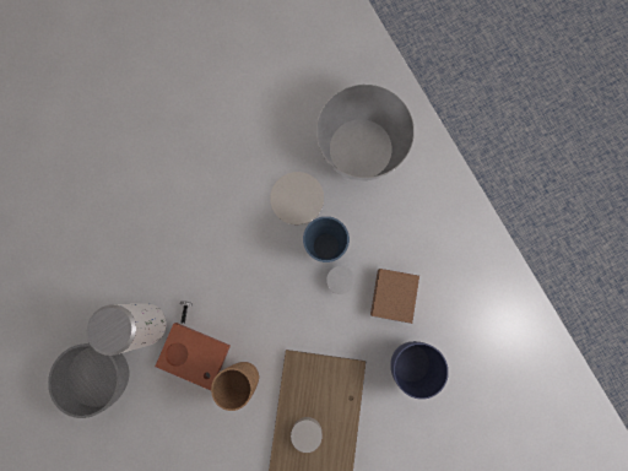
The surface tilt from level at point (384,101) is 79°.
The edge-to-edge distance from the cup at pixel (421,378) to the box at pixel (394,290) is 2.5 cm.
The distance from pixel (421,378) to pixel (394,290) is 14.2 cm.
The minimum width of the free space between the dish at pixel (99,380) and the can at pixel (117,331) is 1.9 cm.
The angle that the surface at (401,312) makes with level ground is 0°.
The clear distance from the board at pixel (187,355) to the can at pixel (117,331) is 1.1 cm.
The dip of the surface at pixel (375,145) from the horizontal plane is 0°.
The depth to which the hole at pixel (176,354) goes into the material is 0.9 cm.
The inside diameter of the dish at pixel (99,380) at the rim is 9.8 cm.
